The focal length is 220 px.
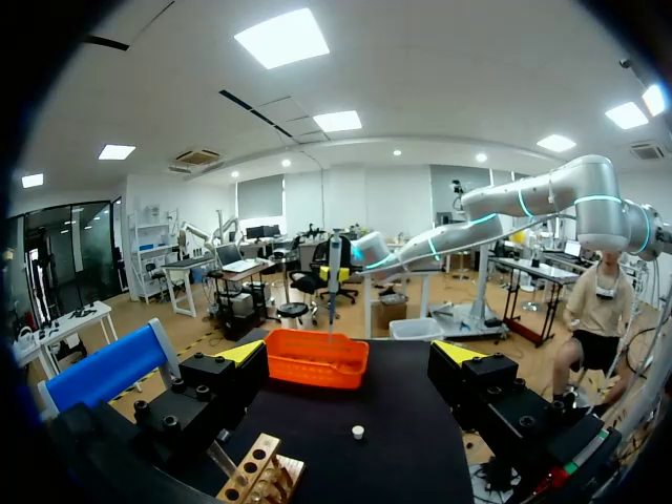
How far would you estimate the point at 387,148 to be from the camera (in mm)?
3798

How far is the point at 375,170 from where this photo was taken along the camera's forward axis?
499.5cm

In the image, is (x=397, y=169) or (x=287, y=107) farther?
(x=397, y=169)

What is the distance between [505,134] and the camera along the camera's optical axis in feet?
8.019

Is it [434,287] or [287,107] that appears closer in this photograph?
[287,107]

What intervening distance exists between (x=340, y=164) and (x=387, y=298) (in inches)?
151.75

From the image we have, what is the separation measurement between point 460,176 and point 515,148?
191.0cm

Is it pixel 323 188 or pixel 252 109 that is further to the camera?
pixel 323 188

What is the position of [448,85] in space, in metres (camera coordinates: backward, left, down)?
(-1.587, -1.065, -1.845)

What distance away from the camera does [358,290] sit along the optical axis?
3.718 m

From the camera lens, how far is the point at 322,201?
17.654ft

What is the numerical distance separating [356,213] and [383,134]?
2157 mm

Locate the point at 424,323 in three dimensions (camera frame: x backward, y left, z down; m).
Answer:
(-1.834, -0.689, 0.544)

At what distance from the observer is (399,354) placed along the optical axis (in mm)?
642

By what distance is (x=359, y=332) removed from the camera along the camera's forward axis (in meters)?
2.324

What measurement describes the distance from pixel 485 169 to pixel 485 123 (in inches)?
108.78

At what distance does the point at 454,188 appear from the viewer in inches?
77.98

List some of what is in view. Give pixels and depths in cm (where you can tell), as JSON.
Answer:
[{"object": "bin", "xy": [315, 358]}, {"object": "small white stopper", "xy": [358, 432], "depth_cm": 33.7}]
